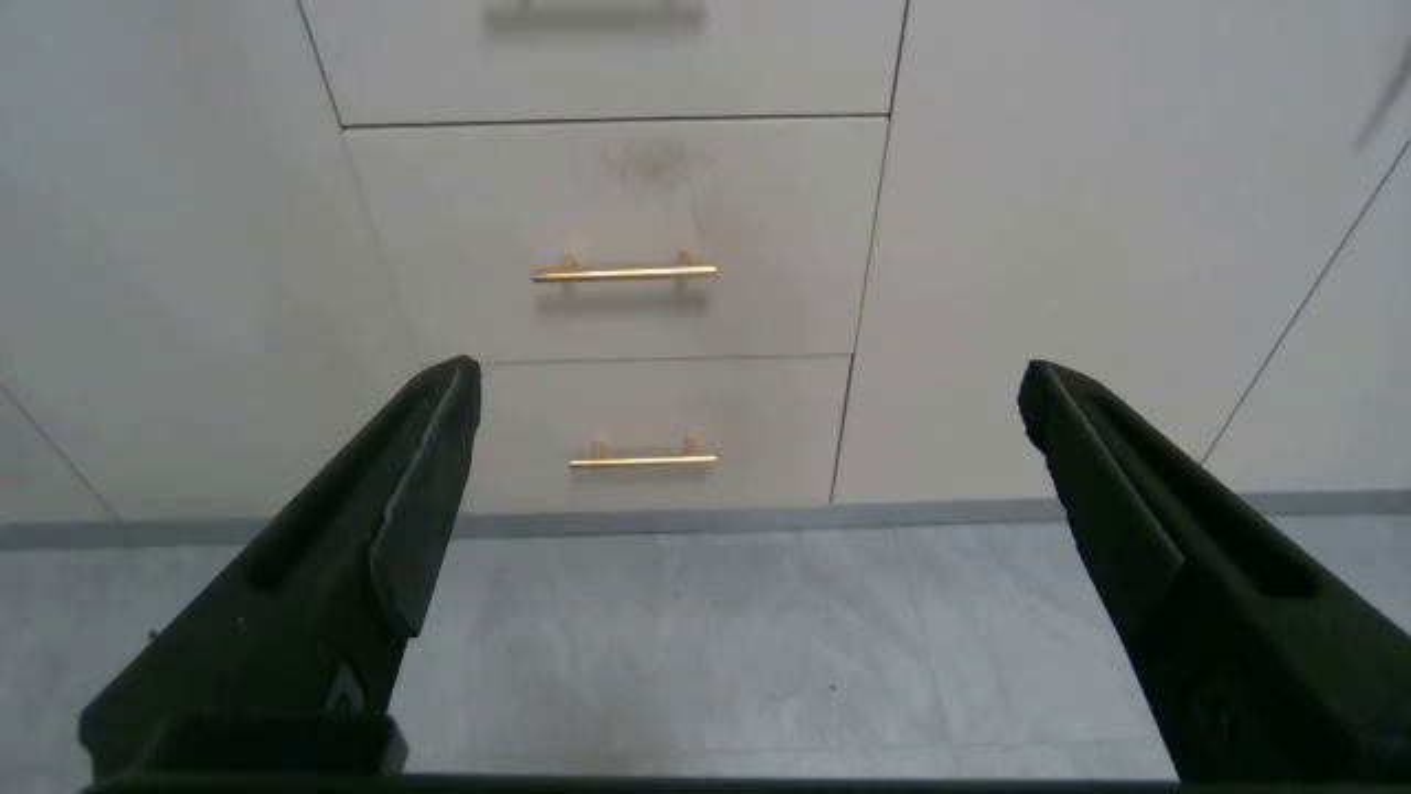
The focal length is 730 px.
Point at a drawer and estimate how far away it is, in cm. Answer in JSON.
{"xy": [620, 195], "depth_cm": 60.1}
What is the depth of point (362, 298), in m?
0.653
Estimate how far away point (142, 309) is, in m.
0.663
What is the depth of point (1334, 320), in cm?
73.4
